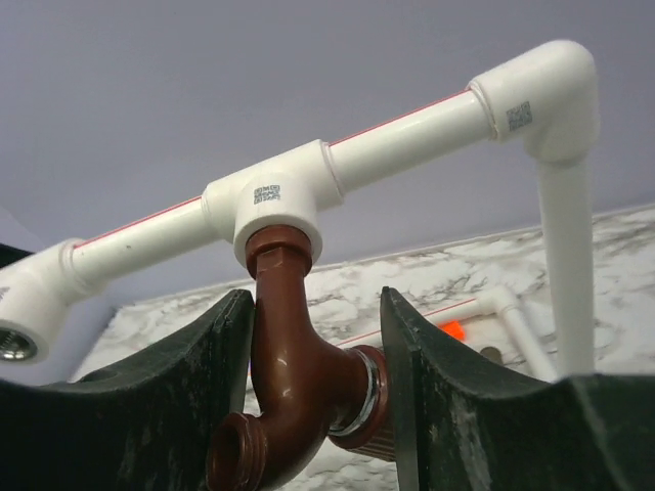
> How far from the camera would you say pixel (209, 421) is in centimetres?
Around 9.1 centimeters.
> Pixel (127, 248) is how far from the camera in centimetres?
Around 20.0 centimeters.
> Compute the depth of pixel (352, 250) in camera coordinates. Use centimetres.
Around 74.5 centimeters.
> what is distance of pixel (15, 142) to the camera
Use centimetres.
Around 68.9 centimeters.
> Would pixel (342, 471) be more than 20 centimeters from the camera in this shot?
Yes.
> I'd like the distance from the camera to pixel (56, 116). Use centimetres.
Around 63.8 centimeters.
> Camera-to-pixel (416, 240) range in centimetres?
Around 70.6 centimeters.
